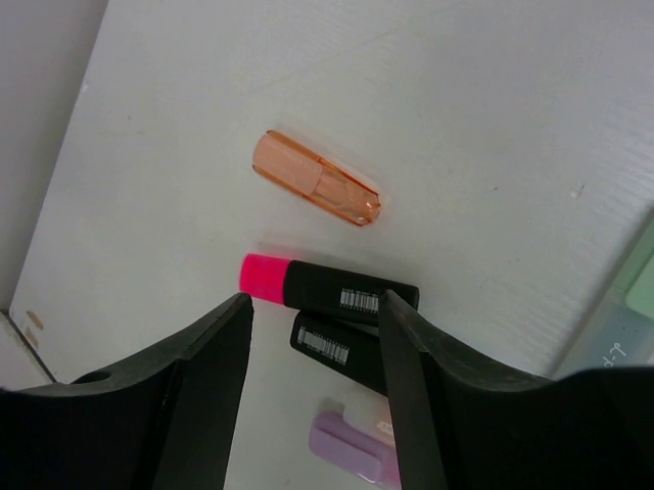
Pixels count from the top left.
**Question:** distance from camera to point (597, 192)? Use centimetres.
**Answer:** 17.0 cm

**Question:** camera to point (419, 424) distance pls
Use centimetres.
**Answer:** 7.9 cm

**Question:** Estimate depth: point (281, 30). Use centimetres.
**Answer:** 24.6 cm

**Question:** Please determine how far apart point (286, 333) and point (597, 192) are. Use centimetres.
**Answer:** 17.7 cm

